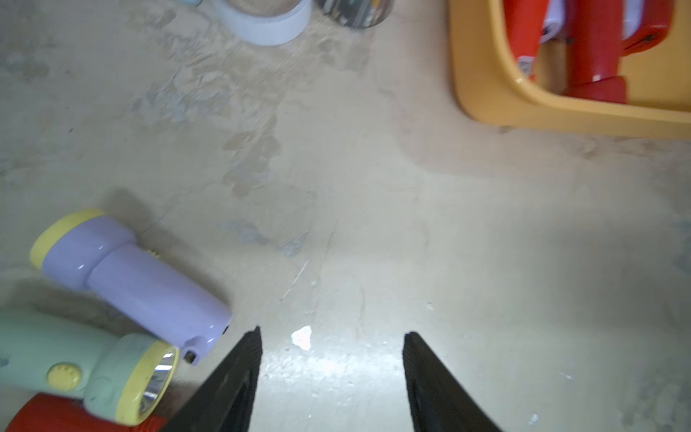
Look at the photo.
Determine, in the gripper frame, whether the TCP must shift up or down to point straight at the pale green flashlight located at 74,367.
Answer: Move down.
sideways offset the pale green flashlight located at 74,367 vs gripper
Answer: About 15.6 centimetres to the left, I think.
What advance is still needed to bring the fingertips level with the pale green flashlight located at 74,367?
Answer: Approx. 2.7 centimetres.
